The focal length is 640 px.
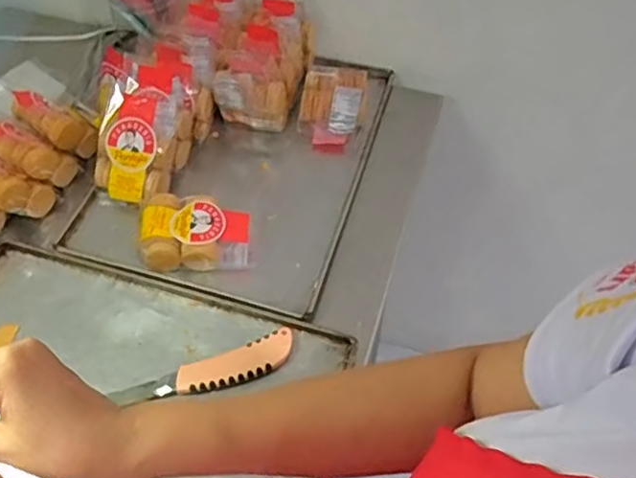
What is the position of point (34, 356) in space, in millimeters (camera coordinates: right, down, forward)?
(-157, 65, 343)

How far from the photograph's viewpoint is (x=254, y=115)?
83.9 centimetres

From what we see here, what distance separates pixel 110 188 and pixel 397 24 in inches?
16.77

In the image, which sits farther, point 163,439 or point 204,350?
point 204,350

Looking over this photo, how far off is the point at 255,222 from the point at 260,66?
19.2cm

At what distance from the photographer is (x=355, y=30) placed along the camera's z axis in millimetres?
892

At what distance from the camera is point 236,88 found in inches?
31.12

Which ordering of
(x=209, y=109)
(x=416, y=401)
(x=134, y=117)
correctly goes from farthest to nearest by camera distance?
(x=209, y=109) > (x=134, y=117) > (x=416, y=401)

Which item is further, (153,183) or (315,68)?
(315,68)

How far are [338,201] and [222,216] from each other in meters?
0.164

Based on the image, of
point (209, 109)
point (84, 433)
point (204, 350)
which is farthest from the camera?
point (209, 109)

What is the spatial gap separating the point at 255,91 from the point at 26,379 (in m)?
0.519

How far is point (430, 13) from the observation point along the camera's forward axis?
0.808 metres

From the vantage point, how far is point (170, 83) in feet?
2.544

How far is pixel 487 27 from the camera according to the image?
811 mm

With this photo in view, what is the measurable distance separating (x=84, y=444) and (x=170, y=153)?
1.604ft

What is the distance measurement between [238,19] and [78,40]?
0.265 m

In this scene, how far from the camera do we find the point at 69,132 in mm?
765

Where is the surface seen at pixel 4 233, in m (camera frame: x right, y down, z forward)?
(-0.384, -0.007, 0.757)

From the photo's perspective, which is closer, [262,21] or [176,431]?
[176,431]

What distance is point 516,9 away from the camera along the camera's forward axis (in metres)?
0.762

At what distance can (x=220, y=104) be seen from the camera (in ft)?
2.744

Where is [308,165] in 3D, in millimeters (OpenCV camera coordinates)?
(-13, -97, 842)
